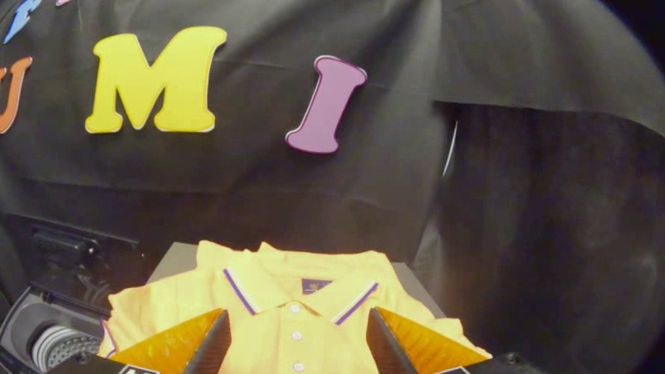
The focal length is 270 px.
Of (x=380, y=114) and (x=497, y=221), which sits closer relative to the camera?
(x=497, y=221)

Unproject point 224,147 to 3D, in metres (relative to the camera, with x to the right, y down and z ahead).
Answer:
(-0.255, -0.114, 0.600)

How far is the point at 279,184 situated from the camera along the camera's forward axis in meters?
0.671

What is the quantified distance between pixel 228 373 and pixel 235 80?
0.628 m

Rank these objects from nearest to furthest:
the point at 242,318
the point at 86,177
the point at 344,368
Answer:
the point at 344,368 < the point at 242,318 < the point at 86,177

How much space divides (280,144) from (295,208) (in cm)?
19.8

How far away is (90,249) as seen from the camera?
283mm

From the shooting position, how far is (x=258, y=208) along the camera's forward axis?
67.7cm

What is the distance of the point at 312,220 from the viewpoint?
0.723 metres

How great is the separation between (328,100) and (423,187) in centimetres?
36.0

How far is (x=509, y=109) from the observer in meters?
0.476

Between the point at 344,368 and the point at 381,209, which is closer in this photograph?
the point at 344,368

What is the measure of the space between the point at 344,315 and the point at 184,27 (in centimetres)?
72.9

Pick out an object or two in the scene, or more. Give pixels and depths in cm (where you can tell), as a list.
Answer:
- yellow polo shirt (289,371): 15.4 cm
- perforated metal tub (61,345)
- grey platform (413,280): 35.0 cm

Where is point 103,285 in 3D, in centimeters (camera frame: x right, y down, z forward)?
(-39.6, 19.0, 30.3)

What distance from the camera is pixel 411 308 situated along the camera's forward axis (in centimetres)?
25.2

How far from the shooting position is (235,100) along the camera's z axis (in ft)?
1.868

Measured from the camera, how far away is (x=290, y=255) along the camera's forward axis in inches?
13.08
